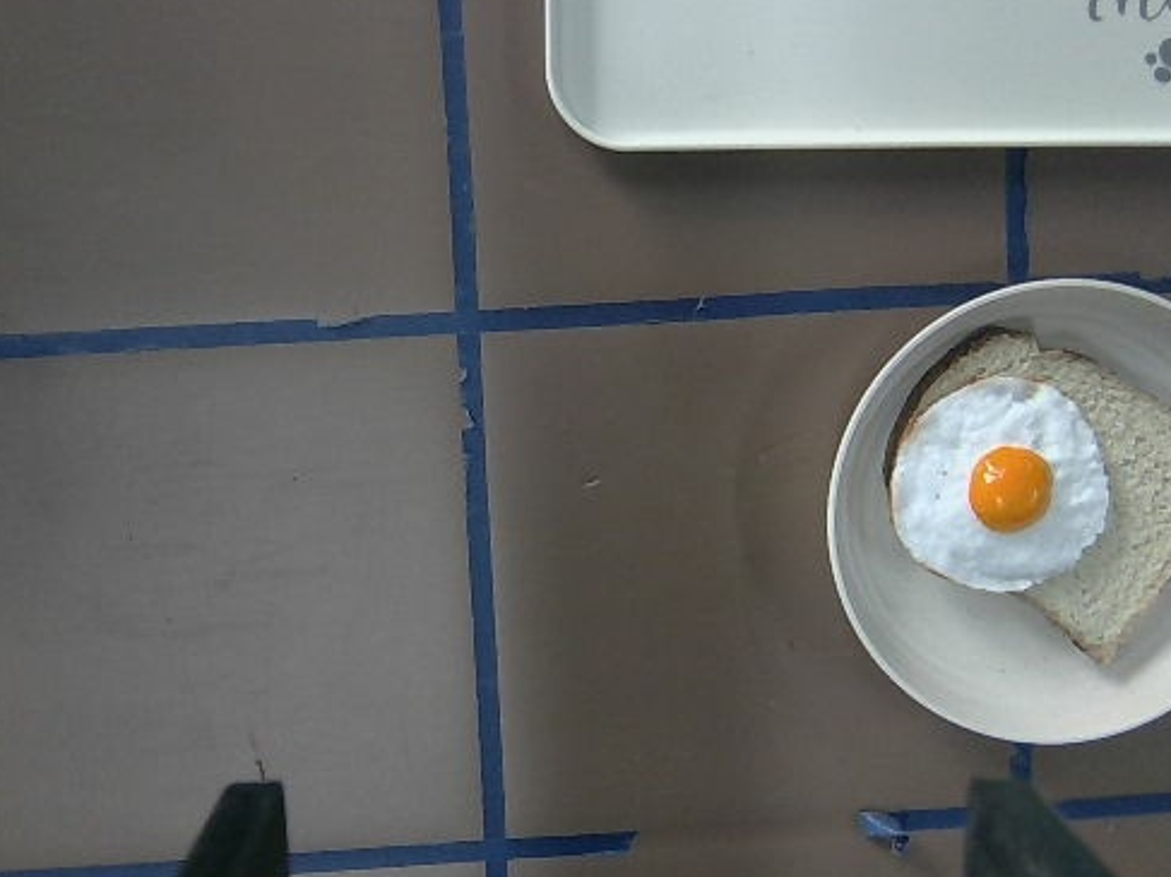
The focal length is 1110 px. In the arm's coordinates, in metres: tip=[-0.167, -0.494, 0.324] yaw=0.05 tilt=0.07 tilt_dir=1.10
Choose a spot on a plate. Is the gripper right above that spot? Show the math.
Plate: at (958, 671)
Spot straight below the gripper: (538, 504)
Offset right in the picture: about 0.183 m
Offset up in the picture: about -0.078 m
Picture right, in the arm's axes = (cos(yaw), sin(yaw)) = (cos(0.05), sin(0.05)) = (0.999, 0.050)
Picture up, in the arm's axes = (-sin(yaw), cos(yaw)) = (-0.050, 0.999)
Move = offset right * picture right + offset up * picture up = 0.183 * (0.999, 0.050) + (-0.078) * (-0.050, 0.999) = (0.187, -0.069) m
New position = tip + move = (-0.167, -0.494) + (0.187, -0.069) = (0.020, -0.563) m
Length of the move = sqrt(0.187^2 + (-0.069)^2) = 0.199 m
Lined up (within 0.02 m)? 0.199 >= 0.02, so no
